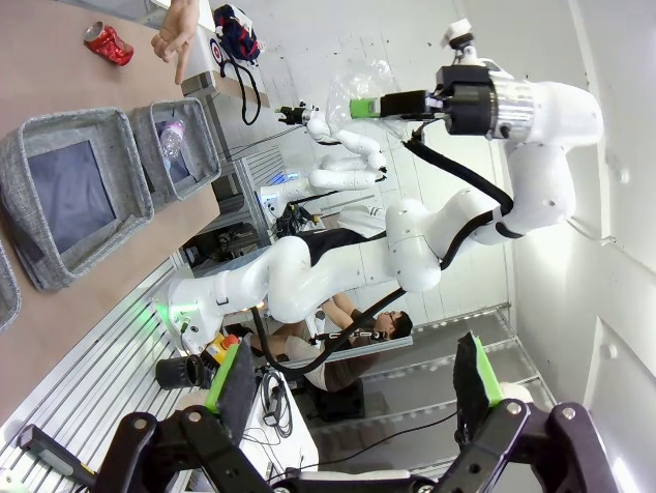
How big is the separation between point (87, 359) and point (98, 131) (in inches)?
17.60

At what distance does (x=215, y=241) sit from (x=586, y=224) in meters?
2.508

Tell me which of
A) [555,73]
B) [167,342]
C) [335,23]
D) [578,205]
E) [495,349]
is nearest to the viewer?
[167,342]

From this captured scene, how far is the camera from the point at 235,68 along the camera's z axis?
2.040 meters

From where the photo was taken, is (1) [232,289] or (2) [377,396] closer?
(1) [232,289]

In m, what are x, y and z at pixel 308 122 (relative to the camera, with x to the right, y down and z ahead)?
(-0.108, -0.694, 2.027)

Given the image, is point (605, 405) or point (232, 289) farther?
point (605, 405)

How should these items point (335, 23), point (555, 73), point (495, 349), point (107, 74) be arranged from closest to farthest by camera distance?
point (107, 74) → point (555, 73) → point (335, 23) → point (495, 349)

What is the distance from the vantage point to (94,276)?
0.539 m

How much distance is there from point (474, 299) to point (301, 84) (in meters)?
2.910

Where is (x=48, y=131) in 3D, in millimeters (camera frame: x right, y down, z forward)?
(-426, -177, 437)

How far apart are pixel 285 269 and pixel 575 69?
196.1 centimetres

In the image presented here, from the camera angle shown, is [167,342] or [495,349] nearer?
[167,342]

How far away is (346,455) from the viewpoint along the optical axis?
278.8 cm

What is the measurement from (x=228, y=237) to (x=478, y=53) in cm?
280.9

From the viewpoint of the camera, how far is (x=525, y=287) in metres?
3.323

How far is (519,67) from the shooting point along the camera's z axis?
2290 mm

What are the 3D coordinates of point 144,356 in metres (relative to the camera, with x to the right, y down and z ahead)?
(-0.445, 0.265, 0.806)

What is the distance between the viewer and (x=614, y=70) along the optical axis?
50.80 inches

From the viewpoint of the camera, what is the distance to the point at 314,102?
336.9cm

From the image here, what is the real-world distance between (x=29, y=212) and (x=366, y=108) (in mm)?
437

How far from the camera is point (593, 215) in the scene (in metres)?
1.845

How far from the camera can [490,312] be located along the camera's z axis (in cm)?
394.2
